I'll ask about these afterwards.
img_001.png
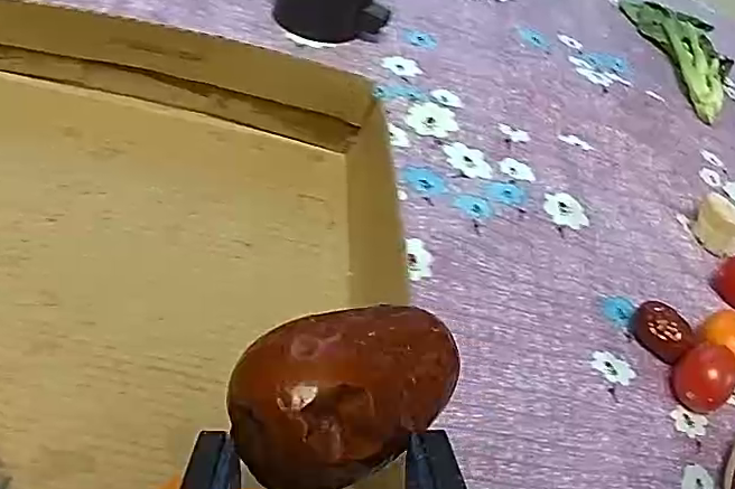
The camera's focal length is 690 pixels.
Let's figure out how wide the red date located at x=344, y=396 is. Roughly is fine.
About 3 centimeters.
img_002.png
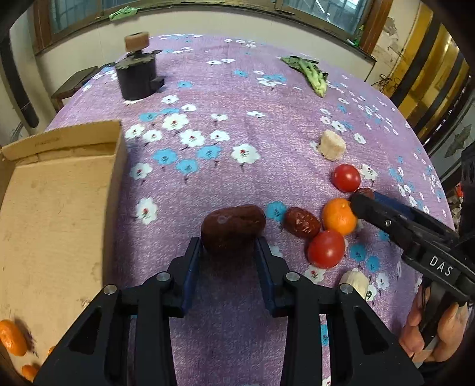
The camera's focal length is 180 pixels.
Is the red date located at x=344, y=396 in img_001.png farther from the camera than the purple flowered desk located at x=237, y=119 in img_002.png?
No.
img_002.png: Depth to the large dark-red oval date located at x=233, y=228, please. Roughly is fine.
About 11 centimeters.
